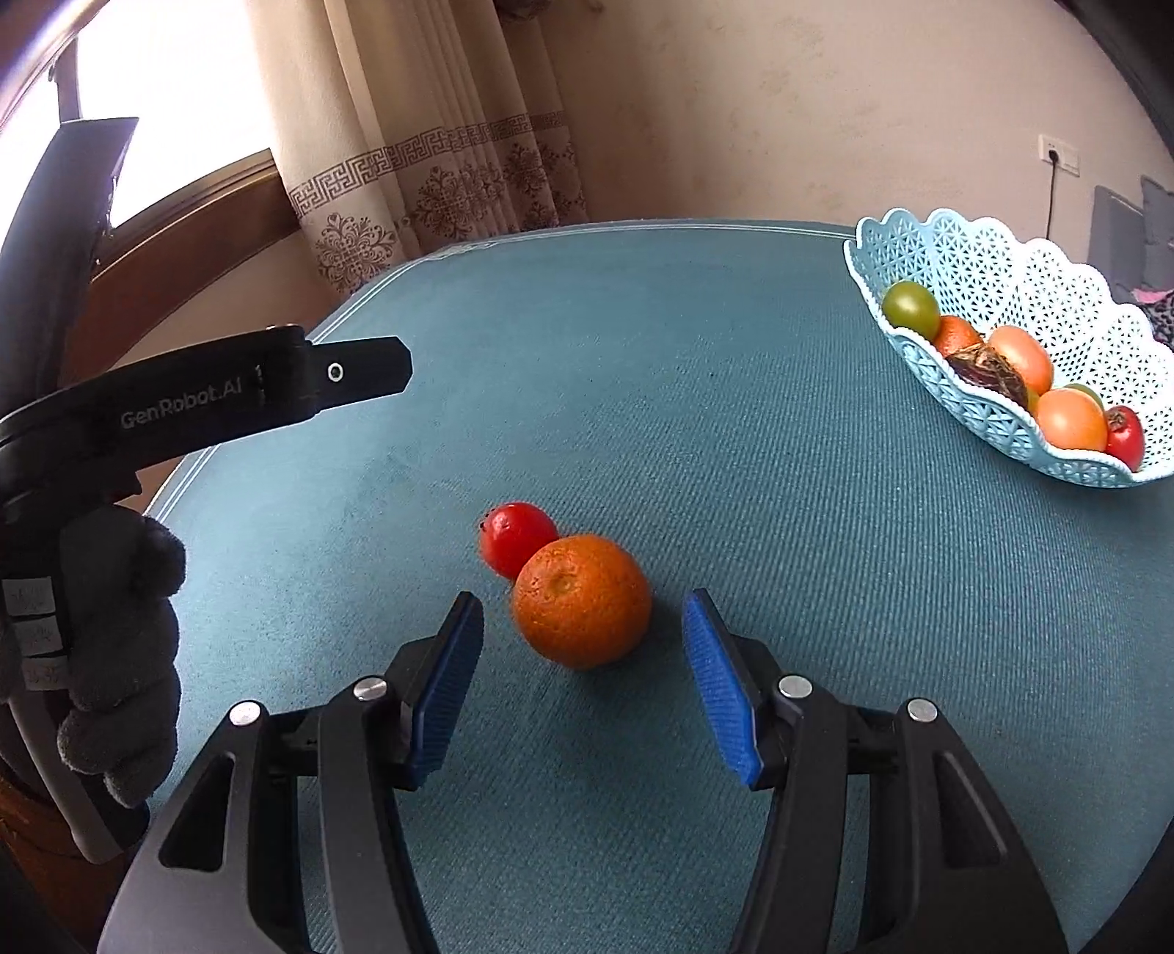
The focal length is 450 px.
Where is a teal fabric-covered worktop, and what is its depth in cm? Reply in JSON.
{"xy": [733, 454], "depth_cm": 17.5}
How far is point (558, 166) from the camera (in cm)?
109.0
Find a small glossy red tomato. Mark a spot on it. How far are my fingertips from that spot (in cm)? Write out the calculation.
Where the fingertips would meet: at (586, 607), depth ≈ 12.9 cm
Small glossy red tomato: at (515, 537), depth ≈ 14.5 cm
Ahead = object depth - fingertip depth = 14.5 - 12.9 = 1.6 cm
Right of the fingertips ≈ -2.3 cm
Down from the fingertips ≈ -1.9 cm
Straight-line distance = √(ahead² + right² + down²) = √(1.6² + (-2.3)² + (-1.9)²) = 3.4 cm
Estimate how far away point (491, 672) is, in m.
0.14
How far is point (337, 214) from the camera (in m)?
0.50
